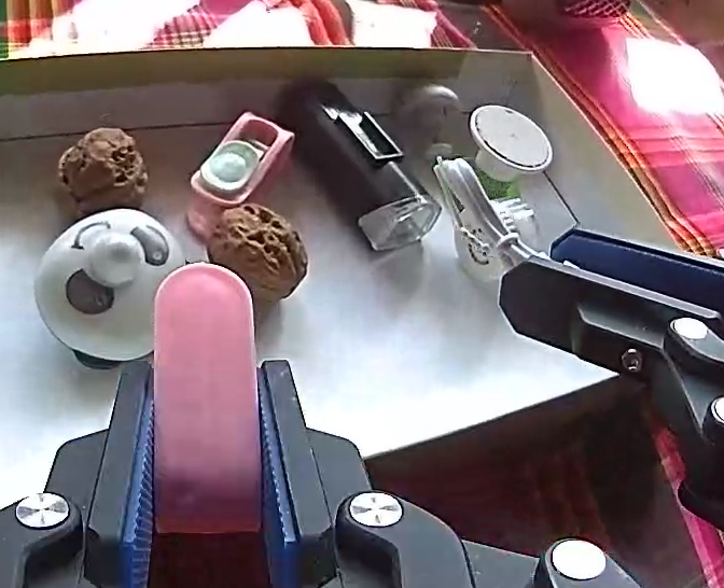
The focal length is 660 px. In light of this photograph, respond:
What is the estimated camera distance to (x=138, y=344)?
167mm

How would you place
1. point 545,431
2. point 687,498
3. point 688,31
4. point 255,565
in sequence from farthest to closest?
point 688,31
point 545,431
point 255,565
point 687,498

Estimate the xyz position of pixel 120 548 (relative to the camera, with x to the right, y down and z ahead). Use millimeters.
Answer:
(-27, 32, 72)

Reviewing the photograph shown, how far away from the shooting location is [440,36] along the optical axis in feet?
1.079

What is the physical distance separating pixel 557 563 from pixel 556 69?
329mm

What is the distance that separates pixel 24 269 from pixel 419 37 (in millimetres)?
231

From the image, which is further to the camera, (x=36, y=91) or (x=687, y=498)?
(x=36, y=91)

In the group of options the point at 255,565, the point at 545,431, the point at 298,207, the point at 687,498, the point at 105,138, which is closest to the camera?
the point at 687,498

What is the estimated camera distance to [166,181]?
0.212 meters

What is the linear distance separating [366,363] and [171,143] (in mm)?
103

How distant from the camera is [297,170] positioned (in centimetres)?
23.4

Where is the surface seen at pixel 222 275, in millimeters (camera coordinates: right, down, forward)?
(-25, -3, 118)

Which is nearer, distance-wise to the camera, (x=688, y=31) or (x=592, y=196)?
(x=592, y=196)

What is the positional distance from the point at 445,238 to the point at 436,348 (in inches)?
1.85

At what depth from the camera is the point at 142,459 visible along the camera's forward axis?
0.090m

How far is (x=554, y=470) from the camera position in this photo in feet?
0.655

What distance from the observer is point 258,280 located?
0.181 meters

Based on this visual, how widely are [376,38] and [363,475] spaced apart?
0.849ft

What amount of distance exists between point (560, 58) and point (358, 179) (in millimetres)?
214

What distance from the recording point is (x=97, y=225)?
16.7cm

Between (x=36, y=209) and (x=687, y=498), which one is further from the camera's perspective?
(x=36, y=209)

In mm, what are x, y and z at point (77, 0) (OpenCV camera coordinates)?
(-124, -132, 256)

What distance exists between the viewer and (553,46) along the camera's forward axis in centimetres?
36.9
